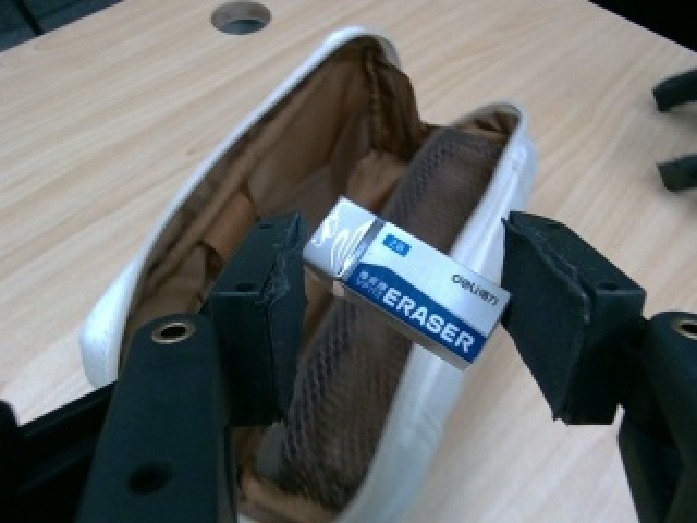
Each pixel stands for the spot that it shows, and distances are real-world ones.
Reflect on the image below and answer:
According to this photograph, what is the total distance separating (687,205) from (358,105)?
0.760 ft

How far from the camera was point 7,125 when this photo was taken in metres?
0.330

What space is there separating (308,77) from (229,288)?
0.505ft

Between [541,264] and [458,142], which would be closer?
[541,264]

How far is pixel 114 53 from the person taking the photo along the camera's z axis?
0.374 metres

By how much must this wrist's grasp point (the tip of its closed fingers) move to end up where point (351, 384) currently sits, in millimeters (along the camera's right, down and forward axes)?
(-15, 41, 70)

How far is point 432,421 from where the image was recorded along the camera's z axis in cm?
15.6

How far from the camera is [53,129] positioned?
32.8cm

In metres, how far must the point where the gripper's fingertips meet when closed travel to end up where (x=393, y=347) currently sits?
0.084

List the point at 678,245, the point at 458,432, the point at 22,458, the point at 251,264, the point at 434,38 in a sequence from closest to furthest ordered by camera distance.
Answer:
the point at 22,458 < the point at 251,264 < the point at 458,432 < the point at 678,245 < the point at 434,38

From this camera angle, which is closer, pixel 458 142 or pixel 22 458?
pixel 22 458

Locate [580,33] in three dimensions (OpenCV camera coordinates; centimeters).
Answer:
(20.7, -20.3, 40.7)

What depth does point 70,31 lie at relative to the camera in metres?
0.386

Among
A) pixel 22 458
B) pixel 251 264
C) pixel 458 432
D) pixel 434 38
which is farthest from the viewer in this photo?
pixel 434 38

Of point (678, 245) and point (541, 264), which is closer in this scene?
point (541, 264)

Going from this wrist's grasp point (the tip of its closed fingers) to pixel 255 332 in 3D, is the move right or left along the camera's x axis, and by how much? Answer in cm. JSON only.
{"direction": "left", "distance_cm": 3.1}

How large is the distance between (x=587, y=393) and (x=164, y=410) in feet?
0.217

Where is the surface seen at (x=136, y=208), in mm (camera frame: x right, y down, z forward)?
(-130, -33, 295)

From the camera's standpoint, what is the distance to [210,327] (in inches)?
2.93

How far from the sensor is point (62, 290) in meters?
0.263

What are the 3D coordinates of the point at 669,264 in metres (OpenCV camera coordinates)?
(0.197, 0.002, 0.279)

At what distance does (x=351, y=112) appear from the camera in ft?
0.833

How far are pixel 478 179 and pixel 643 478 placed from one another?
0.581 feet

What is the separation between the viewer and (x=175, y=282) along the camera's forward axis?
0.561 ft

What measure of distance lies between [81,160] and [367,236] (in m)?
0.292

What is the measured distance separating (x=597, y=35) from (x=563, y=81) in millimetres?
83

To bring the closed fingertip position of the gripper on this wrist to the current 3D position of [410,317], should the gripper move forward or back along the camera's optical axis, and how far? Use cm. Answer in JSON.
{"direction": "back", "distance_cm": 2.6}
